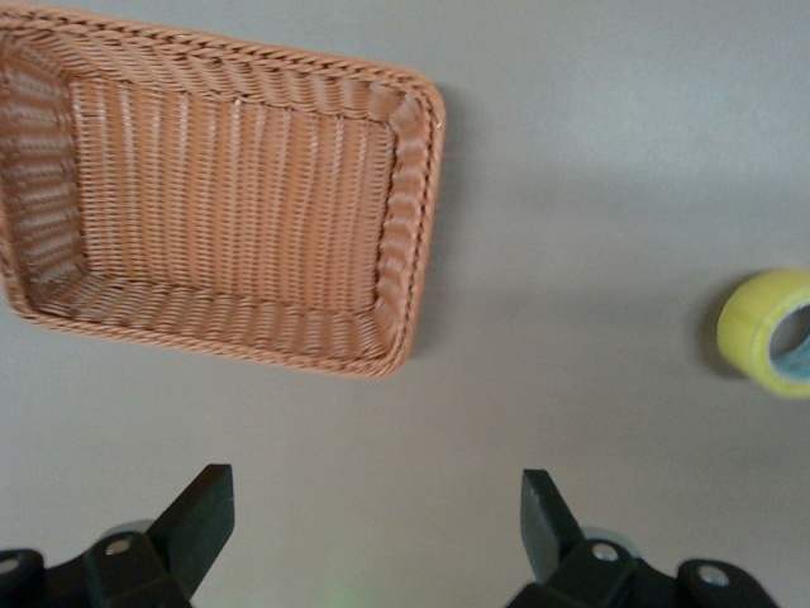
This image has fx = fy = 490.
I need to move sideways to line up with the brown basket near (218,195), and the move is one hundred fifty-nine millimetres to the left.
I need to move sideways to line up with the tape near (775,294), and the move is three hundred thirty millimetres to the right.
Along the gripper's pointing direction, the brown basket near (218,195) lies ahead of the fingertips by two hundred eighty-two millimetres.
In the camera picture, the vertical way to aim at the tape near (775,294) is up.
